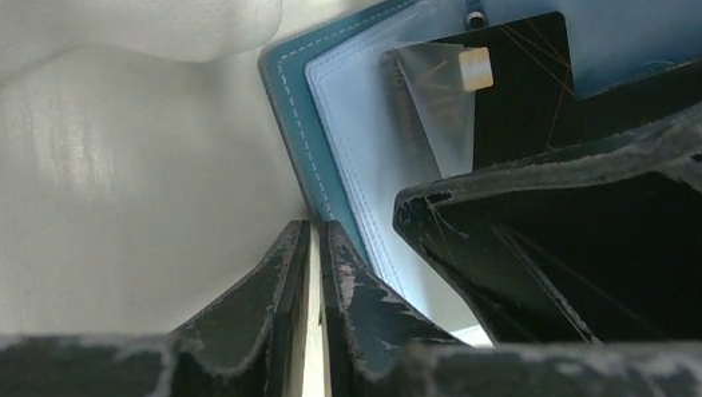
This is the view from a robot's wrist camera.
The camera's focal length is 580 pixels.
I'd like to know which is nearer the camera: the spot at (x=248, y=266) or the spot at (x=532, y=266). The spot at (x=532, y=266) is nearer.
What's the distance to the spot at (x=397, y=349) from the camera position (cm)? Roughly is fine. I'd estimate 7 cm.
What's the 3D distance the spot at (x=26, y=185) to the spot at (x=690, y=197) (cm)? Roughly is fine. Around 11 cm.
